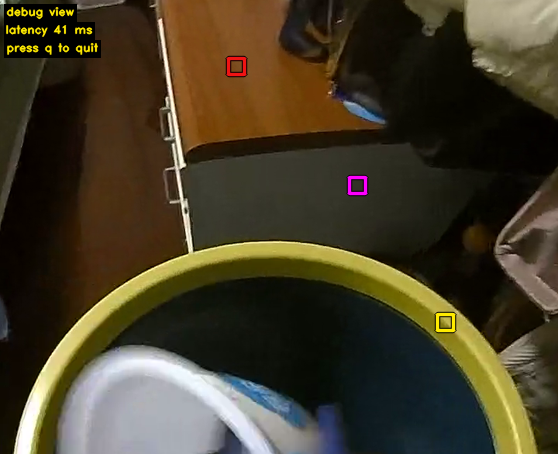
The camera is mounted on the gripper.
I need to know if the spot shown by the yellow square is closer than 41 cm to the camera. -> yes
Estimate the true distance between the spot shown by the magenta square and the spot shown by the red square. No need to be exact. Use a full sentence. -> The straight-line distance between the spot shown by the magenta square and the spot shown by the red square is 26 cm.
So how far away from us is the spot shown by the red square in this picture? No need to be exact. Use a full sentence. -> The distance from the camera to the spot shown by the red square comes out to 69 cm.
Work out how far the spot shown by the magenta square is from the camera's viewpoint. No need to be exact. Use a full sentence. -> The camera is separated from the spot shown by the magenta square by 63 cm.
